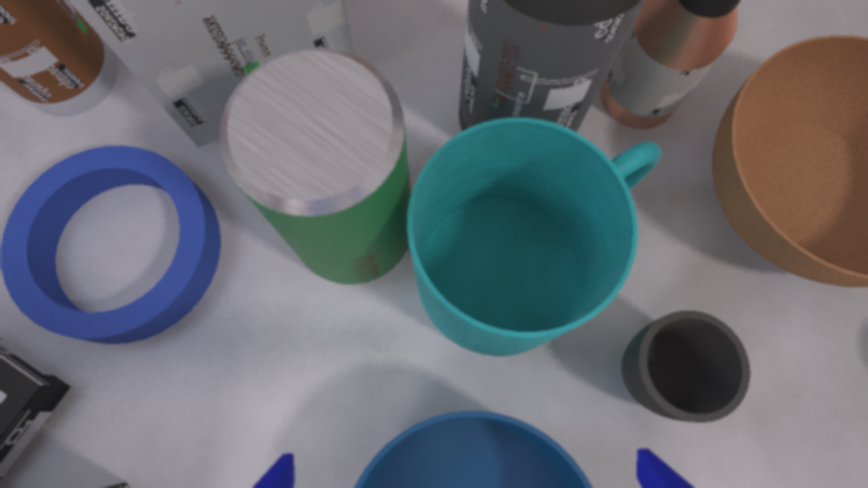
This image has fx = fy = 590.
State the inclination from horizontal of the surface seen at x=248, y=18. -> approx. 90 deg
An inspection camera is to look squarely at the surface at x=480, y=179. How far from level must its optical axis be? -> approx. 1 deg
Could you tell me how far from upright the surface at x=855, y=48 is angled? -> approx. 2 deg
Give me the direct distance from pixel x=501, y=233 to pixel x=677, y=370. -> approx. 11 cm
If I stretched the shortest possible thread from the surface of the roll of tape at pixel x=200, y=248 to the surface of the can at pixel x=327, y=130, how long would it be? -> approx. 4 cm
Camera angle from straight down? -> approx. 16 deg
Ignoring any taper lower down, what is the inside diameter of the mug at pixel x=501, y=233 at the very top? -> approx. 9 cm
